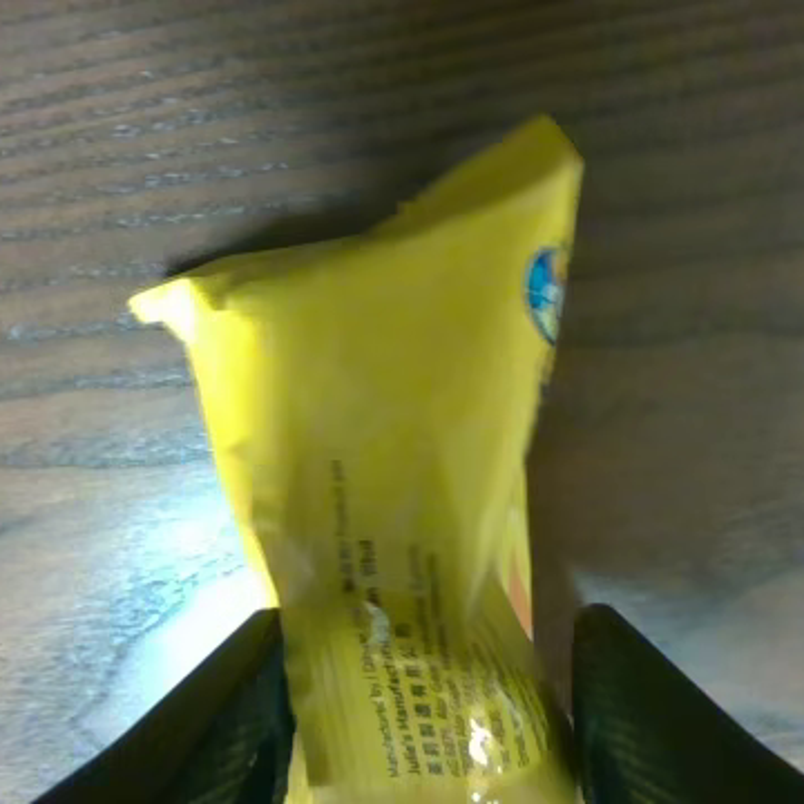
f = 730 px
**Question:** What's the along-axis gap between the gripper tips and the yellow packet near (x=369, y=338)?
A. 0.9 inches
B. 0.4 inches
**Answer:** B. 0.4 inches

**Question:** pointing at the yellow packet near (x=369, y=338): required horizontal and vertical move
A. left by 0.3 inches, then up by 1.6 inches
B. left by 0.3 inches, then down by 1.6 inches
**Answer:** A. left by 0.3 inches, then up by 1.6 inches

